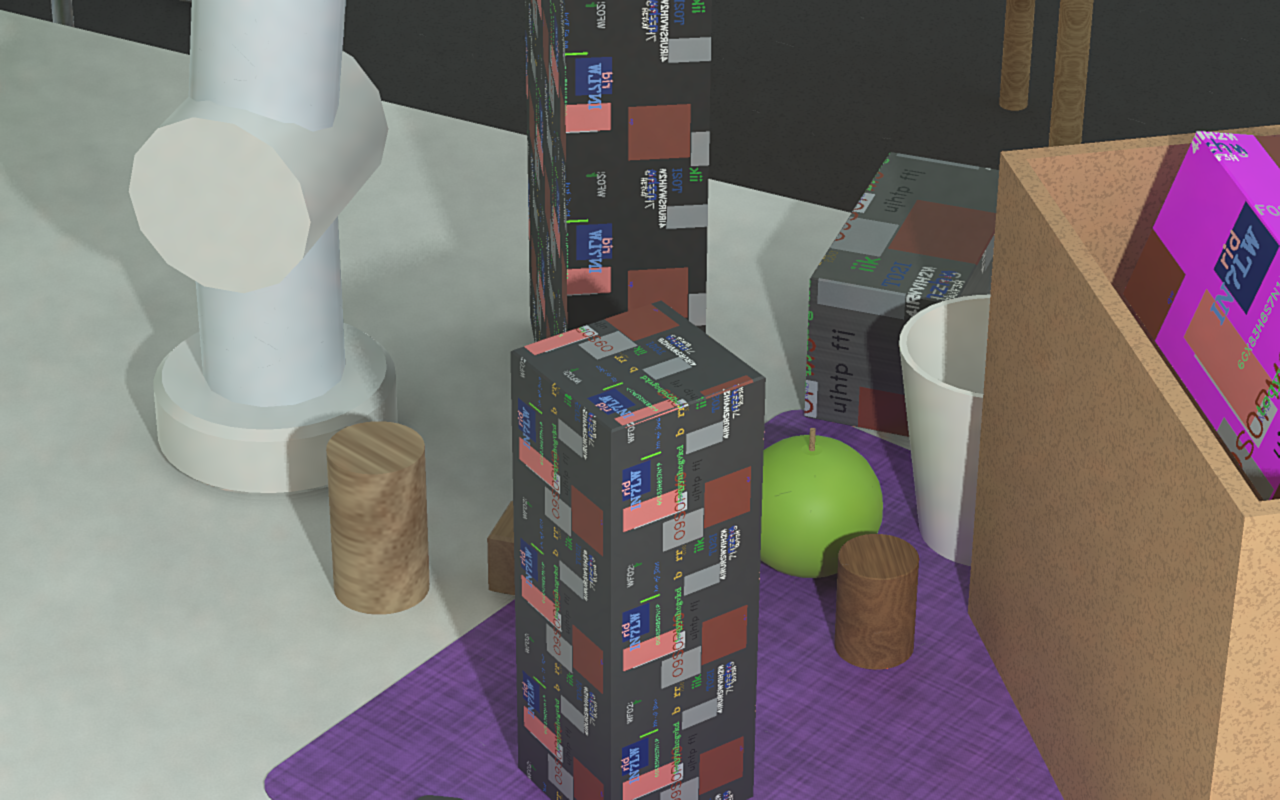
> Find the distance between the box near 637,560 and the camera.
~1.17m.
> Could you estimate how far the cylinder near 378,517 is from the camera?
~1.35m.
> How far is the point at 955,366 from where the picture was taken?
~1.42m.
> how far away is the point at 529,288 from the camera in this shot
~1.58m.
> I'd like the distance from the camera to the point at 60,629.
~1.36m.
